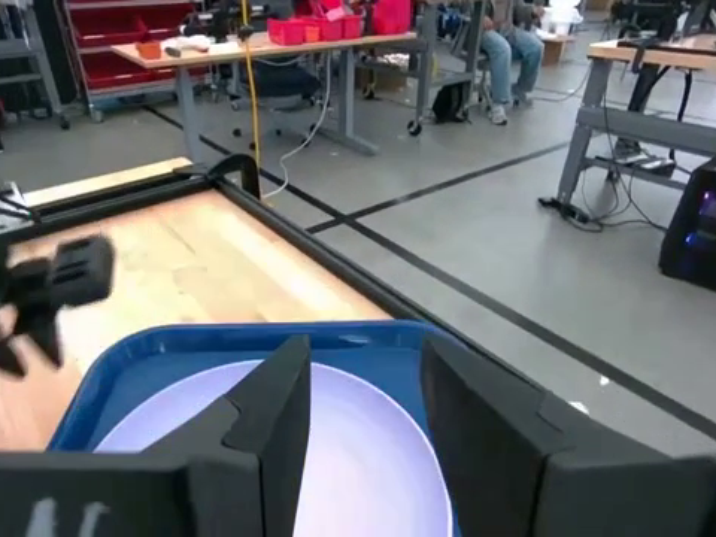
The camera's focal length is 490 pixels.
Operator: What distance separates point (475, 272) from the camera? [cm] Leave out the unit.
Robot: 220.1
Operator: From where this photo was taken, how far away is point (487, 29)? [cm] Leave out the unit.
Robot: 380.0
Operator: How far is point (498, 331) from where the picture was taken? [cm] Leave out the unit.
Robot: 185.9
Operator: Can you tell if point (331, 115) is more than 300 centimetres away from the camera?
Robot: yes
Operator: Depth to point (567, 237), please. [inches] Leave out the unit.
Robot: 98.0
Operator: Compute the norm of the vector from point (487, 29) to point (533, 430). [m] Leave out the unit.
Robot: 4.288
